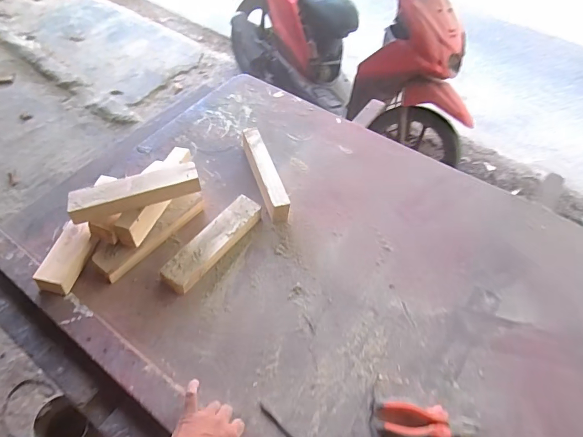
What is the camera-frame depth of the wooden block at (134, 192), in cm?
76.4
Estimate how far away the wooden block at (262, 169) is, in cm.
92.3
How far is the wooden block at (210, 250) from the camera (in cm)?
81.2
